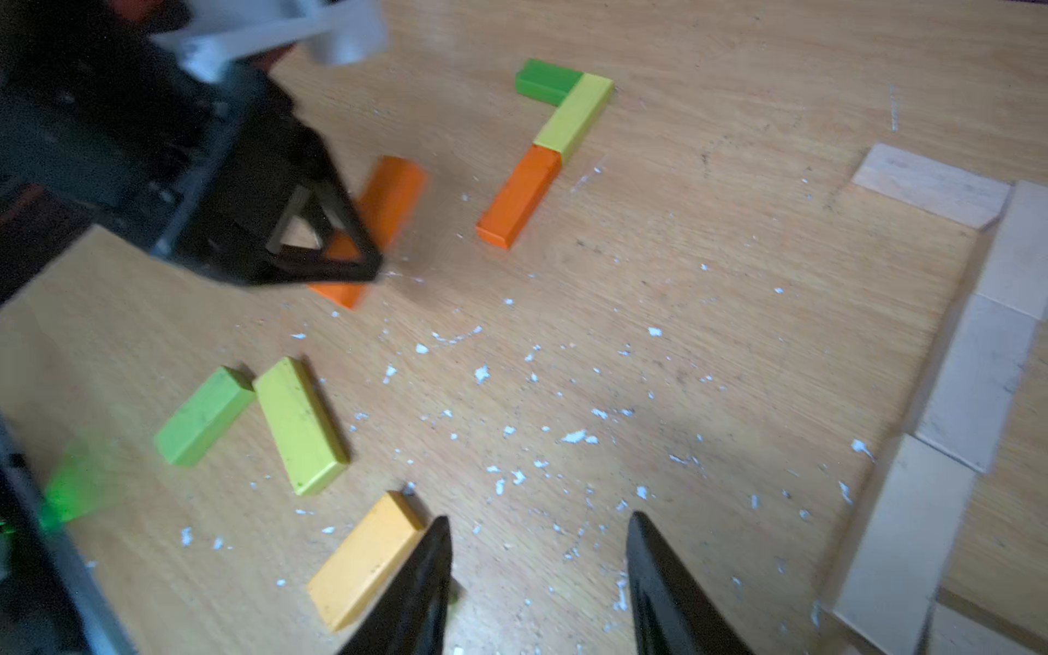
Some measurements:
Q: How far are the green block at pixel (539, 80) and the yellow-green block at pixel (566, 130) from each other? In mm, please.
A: 72 mm
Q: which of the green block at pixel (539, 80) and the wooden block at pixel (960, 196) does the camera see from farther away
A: the green block
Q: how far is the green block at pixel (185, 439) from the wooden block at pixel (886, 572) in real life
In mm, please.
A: 403 mm
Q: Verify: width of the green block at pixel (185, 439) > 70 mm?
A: no
